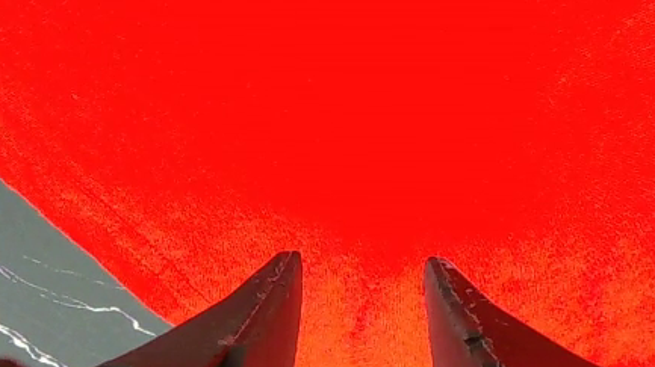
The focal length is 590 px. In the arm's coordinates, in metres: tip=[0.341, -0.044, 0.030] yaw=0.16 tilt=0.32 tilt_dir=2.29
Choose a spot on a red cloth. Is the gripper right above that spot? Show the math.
Red cloth: at (537, 58)
Spot straight below the gripper: (376, 224)
Gap right in the picture ≈ 0.036 m
Gap up in the picture ≈ 0.053 m
Picture right, in the arm's axes = (cos(yaw), sin(yaw)) = (cos(0.16), sin(0.16)) = (0.987, 0.159)
Picture up, in the arm's axes = (-sin(yaw), cos(yaw)) = (-0.159, 0.987)
Move = gap right × picture right + gap up × picture up = 0.036 × (0.987, 0.159) + 0.053 × (-0.159, 0.987) = (0.027, 0.058) m
Goal = tip + move = (0.341, -0.044) + (0.027, 0.058) = (0.368, 0.014) m
Length of the move = √(0.027² + 0.058²) = 0.064 m
Lined up (within 0.02 m)? 0.064 ≥ 0.02, so no
